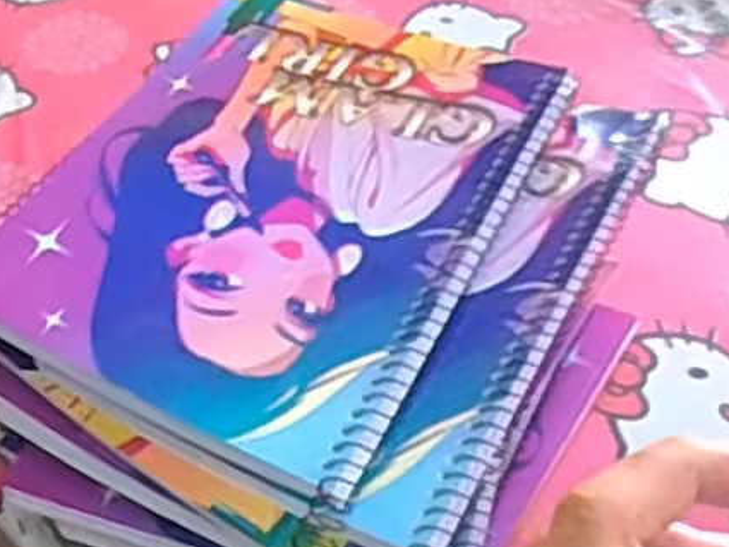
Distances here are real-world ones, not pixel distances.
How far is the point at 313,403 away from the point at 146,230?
91 mm

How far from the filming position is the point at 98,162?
0.39 meters

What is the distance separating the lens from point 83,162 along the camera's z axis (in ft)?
1.27

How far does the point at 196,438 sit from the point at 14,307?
76mm

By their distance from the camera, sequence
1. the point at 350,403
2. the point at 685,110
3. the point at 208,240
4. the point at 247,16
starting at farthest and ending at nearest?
the point at 685,110
the point at 247,16
the point at 208,240
the point at 350,403

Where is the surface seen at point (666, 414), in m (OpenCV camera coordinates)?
(0.122, 0.057, 0.451)

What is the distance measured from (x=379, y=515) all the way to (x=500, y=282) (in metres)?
0.10

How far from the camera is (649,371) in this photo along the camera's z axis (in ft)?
1.53

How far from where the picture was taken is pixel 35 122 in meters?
0.59

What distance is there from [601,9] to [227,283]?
1.255 ft

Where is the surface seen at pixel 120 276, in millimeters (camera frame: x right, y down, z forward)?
(-83, 1, 361)

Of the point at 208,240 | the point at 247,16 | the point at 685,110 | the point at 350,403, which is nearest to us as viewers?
the point at 350,403

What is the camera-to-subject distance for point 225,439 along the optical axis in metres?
0.33

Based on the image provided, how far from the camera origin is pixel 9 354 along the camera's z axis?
1.162 ft

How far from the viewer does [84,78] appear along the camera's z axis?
0.62 m

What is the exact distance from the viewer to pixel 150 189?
38.3 cm

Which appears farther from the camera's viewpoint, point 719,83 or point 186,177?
point 719,83

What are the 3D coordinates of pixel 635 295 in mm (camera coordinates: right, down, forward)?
(120, 10, 492)

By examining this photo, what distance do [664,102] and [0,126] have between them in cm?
36.5

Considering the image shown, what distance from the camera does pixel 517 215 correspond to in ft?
1.26

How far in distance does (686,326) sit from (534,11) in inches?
9.94

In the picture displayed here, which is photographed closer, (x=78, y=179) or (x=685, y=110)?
(x=78, y=179)

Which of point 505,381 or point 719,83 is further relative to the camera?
point 719,83
